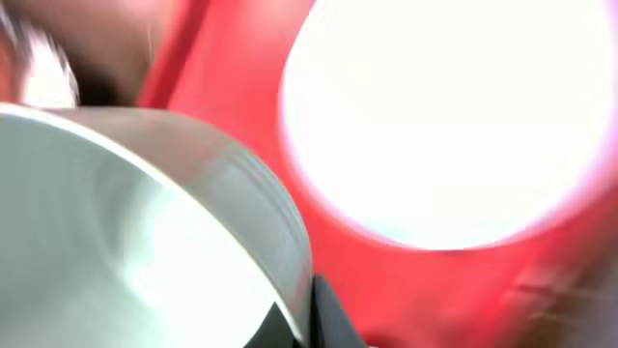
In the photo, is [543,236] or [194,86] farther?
[194,86]

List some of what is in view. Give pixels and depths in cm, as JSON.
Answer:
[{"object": "plate", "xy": [435, 116], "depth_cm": 22.3}]

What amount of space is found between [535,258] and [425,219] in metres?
0.079

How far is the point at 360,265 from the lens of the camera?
24.6cm

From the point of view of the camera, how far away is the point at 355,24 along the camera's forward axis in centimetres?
22.7

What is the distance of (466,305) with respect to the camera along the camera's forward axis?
0.228 m

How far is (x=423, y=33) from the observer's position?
215mm

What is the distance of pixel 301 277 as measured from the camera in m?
0.079

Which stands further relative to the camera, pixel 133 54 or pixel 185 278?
pixel 133 54

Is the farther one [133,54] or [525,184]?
[133,54]

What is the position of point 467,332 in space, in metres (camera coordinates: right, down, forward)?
(0.121, 0.119, 0.232)

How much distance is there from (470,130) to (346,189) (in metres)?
0.097

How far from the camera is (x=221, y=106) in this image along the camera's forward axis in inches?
10.20

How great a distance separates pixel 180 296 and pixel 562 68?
26.1 cm

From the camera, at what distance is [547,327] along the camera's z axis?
0.220 meters

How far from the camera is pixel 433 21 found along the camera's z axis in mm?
212

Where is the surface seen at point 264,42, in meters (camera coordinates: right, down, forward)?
(-0.033, -0.104, 0.247)

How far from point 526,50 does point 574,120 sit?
0.055 meters
